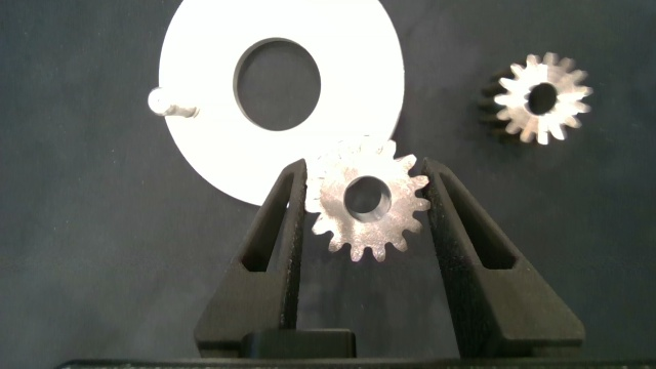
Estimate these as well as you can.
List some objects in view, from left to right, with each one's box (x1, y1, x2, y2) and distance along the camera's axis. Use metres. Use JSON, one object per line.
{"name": "small metal peg", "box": [148, 87, 199, 118], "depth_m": 0.161}
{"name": "white round disc", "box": [160, 0, 404, 205], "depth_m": 0.175}

